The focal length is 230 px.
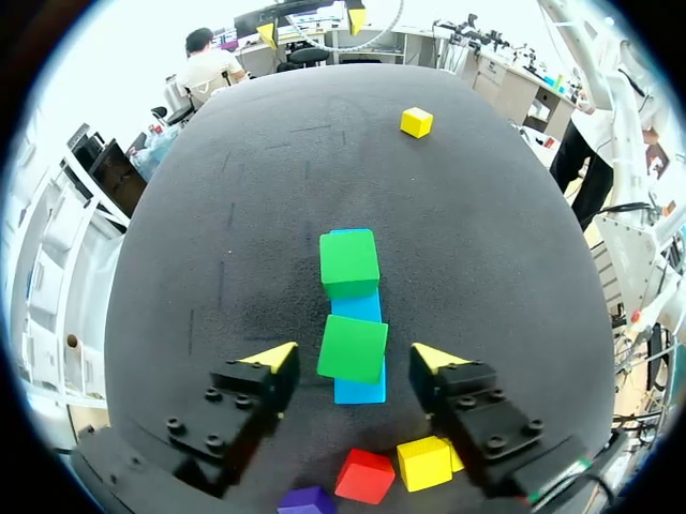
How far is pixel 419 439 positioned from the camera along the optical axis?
123 mm

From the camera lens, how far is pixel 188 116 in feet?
4.272

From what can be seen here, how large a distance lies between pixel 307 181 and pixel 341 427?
9.06 inches

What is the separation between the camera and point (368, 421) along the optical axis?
5.19 inches

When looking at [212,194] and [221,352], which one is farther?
[212,194]

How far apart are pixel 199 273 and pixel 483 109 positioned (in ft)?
1.797

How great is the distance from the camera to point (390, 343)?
0.516 feet

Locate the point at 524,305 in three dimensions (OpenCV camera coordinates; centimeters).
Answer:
(16.0, 4.1, 16.4)

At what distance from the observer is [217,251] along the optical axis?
192 millimetres

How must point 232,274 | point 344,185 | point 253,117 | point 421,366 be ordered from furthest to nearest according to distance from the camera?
1. point 253,117
2. point 344,185
3. point 232,274
4. point 421,366

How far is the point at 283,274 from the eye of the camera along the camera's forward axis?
0.181m

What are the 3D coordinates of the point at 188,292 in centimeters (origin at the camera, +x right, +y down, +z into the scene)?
(-15.9, 3.0, 17.3)

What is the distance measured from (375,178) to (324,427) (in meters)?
0.234

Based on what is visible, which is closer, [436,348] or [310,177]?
[436,348]

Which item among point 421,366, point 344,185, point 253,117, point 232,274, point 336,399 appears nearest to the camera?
point 421,366

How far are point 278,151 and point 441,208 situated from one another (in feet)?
0.684

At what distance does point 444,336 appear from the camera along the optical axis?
0.157m

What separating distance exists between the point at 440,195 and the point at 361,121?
0.545ft

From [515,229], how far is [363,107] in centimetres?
28.4

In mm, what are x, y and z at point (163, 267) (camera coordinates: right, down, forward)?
(-211, 6, 185)

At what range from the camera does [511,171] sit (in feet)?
0.795

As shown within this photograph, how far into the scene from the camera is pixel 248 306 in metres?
0.169

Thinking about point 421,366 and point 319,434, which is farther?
point 319,434
